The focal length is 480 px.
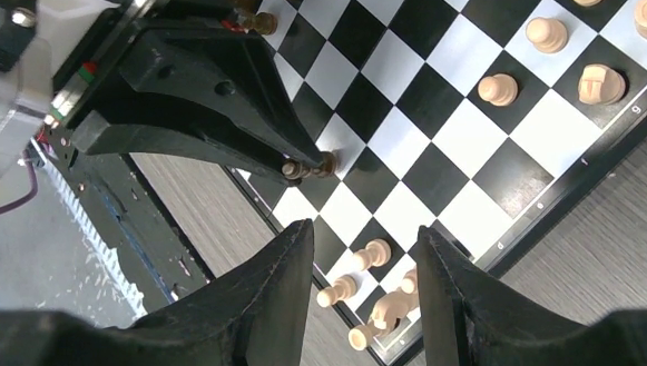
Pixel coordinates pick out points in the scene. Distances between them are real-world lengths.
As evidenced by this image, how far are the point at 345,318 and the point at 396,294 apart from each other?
0.07 metres

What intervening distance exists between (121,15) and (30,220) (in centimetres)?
57.8

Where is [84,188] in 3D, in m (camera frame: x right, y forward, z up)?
(-0.266, 0.566, -0.006)

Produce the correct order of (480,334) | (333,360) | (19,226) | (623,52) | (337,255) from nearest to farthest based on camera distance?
(480,334)
(623,52)
(337,255)
(333,360)
(19,226)

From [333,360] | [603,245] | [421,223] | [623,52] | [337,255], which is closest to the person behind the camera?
[623,52]

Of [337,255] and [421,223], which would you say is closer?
[421,223]

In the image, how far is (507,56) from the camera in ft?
0.78

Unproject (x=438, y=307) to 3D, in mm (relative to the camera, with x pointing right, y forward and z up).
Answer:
(22, 92, -24)

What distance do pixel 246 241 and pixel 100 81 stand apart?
23.0cm

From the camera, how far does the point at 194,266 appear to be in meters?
0.46

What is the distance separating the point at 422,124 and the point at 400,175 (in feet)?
0.11

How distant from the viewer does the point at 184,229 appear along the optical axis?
0.46m

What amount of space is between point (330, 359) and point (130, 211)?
0.27 metres

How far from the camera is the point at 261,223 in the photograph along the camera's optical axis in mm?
395

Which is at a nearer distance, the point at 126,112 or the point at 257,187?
the point at 126,112

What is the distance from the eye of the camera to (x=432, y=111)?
0.879 ft

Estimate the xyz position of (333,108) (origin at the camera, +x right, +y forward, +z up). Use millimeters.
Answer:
(7, 313, 48)

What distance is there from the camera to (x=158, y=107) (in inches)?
9.11

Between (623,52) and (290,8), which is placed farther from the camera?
(290,8)

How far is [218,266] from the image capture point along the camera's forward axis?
1.440 ft

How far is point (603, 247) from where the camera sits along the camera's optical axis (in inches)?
9.25

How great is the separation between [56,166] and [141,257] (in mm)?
184

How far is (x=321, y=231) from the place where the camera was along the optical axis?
335 millimetres
